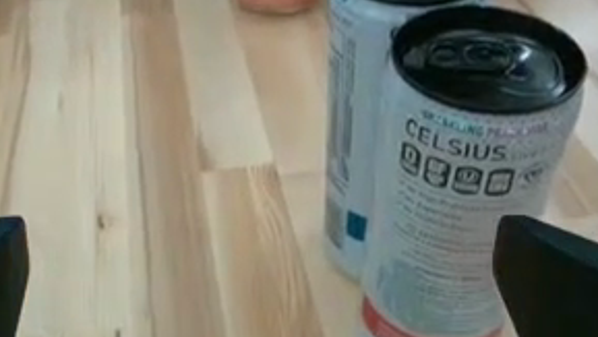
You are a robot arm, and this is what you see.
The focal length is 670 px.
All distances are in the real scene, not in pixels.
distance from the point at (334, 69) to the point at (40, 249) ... 7.5 inches
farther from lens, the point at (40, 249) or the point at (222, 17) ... The point at (222, 17)
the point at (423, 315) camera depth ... 10.3 inches
